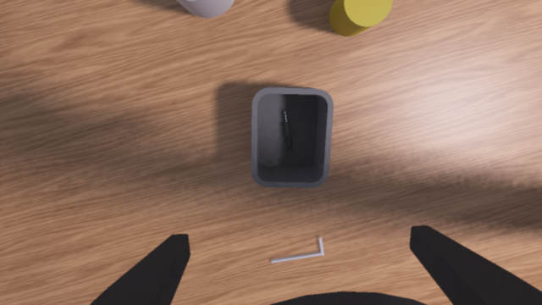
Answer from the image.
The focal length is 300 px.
> Which of these is closer to the viewer: the cylinder at pixel [357, 15] or the bin at pixel [304, 136]?
the cylinder
> Out of the hex key at pixel [303, 255] and the spot at pixel [426, 9], which is closer in?
the spot at pixel [426, 9]
> Could you tell me how far apart the bin at pixel [304, 136] and the cylinder at pixel [357, 15] really are?
around 145 mm
